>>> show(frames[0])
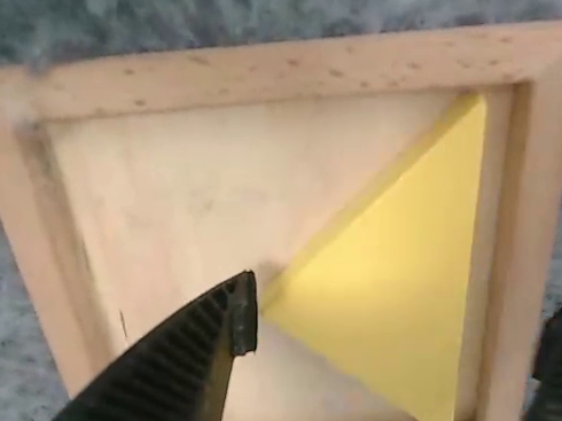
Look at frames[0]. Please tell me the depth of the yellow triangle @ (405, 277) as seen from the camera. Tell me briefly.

It's roughly 5.5 inches from the lens.

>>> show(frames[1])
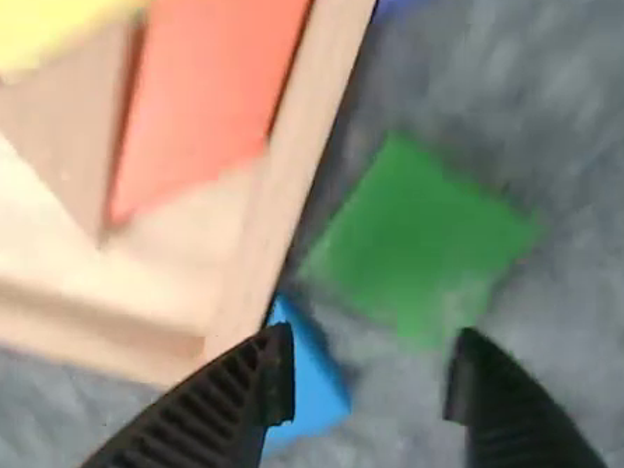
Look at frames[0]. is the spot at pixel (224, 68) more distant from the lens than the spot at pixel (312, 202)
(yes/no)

no

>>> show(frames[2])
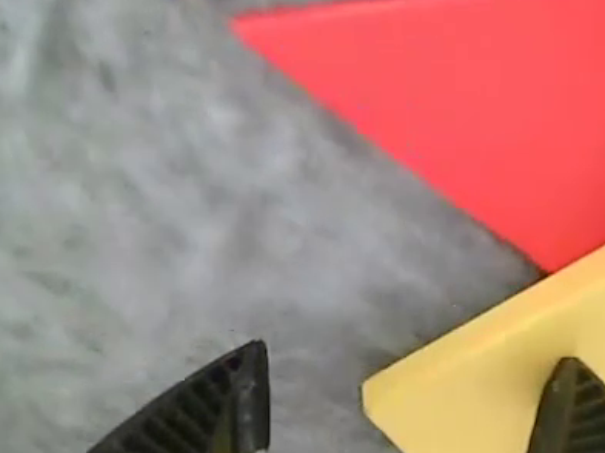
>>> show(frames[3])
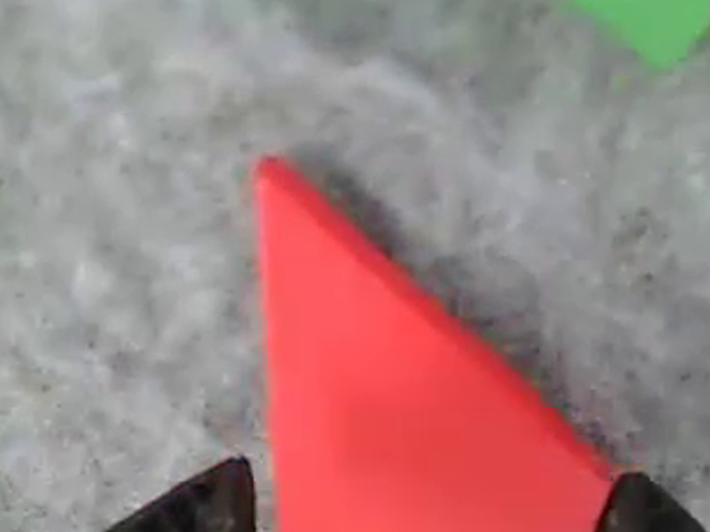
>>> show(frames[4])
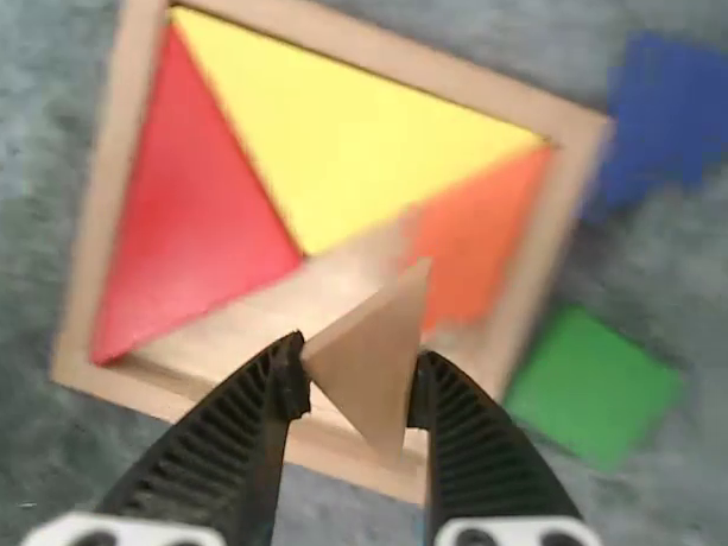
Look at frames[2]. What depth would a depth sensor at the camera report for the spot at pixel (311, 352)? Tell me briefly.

Roughly 5.4 inches.

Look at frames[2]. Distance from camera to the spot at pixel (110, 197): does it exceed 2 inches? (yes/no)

yes

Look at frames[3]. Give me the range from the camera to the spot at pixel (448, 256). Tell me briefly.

That's 5.6 inches.

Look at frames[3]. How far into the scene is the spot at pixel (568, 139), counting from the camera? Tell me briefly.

Close to 5.2 inches.

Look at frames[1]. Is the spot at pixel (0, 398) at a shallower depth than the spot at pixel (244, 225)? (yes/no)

no

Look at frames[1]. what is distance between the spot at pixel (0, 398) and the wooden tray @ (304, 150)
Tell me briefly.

Around 4.4 inches, point to point.

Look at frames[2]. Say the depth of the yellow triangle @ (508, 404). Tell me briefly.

The depth is 5.1 inches.

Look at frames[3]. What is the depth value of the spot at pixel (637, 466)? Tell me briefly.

It's roughly 6.1 inches from the lens.

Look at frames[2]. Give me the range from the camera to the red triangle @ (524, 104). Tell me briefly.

That's 4.6 inches.

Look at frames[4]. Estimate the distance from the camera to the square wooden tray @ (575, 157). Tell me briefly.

I'd say 5.6 inches.

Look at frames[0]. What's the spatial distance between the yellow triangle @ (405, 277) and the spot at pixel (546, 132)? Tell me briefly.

It's about 1.9 inches.

